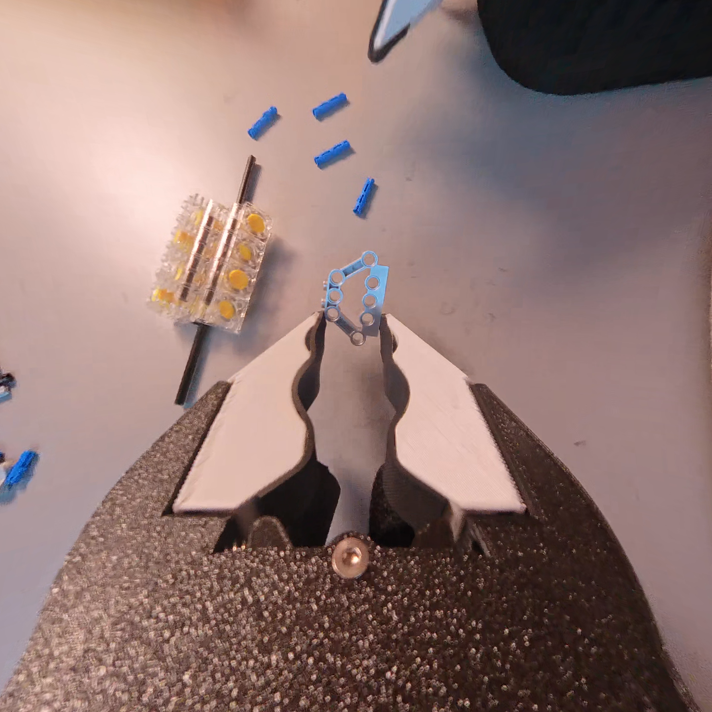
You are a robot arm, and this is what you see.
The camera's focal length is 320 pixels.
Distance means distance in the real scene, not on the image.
Calculate the distance from the spot at pixel (x=163, y=575) to the spot at pixel (x=268, y=531). -> Approximately 1.7 centimeters
Calculate the distance from the spot at pixel (x=145, y=168) to the spot at pixel (x=76, y=307). -> Approximately 9.4 centimeters
Calculate the distance from the spot at pixel (x=692, y=467) to the spot at pixel (x=693, y=600). -> Approximately 6.0 centimeters
The spot at pixel (x=163, y=575) nearer to the lens than the spot at pixel (x=76, y=307)? True or false? -> True
